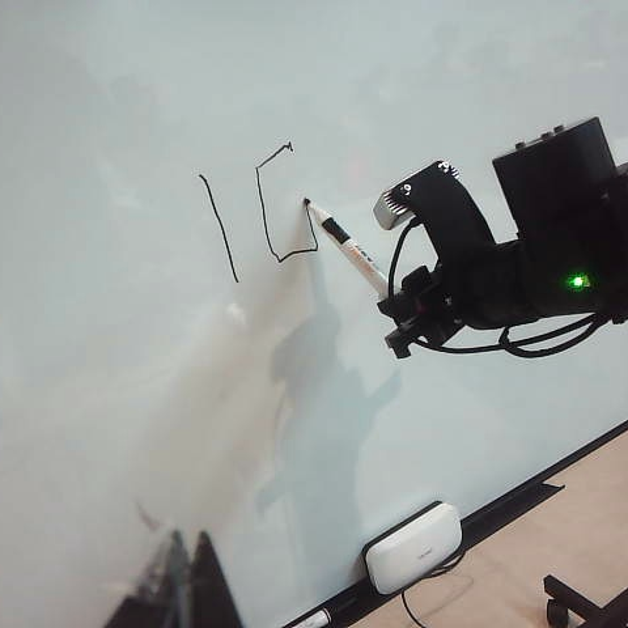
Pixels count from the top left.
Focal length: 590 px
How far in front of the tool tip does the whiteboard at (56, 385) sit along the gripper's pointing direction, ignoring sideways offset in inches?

13.5 inches.

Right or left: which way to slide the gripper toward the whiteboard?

Left.

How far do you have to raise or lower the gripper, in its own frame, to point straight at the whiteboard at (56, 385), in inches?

Down by 8.4 inches.

